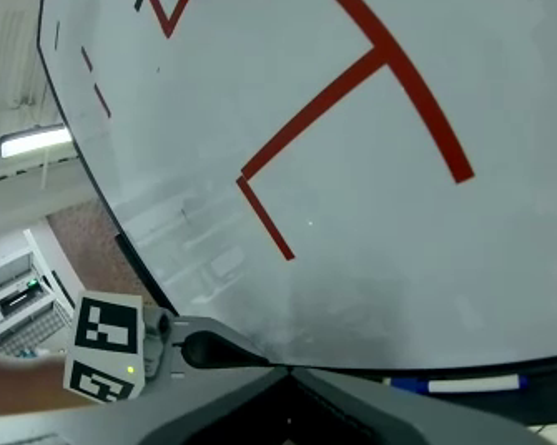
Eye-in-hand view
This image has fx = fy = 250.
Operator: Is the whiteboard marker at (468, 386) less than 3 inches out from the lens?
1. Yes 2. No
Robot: 2. No
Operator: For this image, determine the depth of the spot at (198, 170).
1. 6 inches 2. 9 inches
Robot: 2. 9 inches
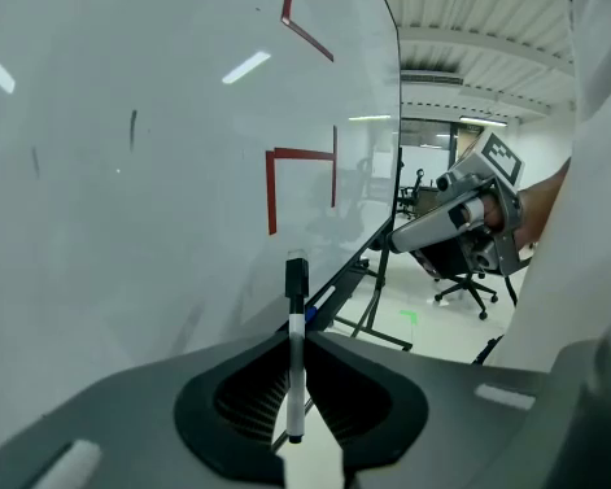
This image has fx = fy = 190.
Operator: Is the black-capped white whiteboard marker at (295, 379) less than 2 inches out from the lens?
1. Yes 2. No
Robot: 2. No
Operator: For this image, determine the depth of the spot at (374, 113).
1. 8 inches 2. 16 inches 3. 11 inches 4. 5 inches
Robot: 2. 16 inches
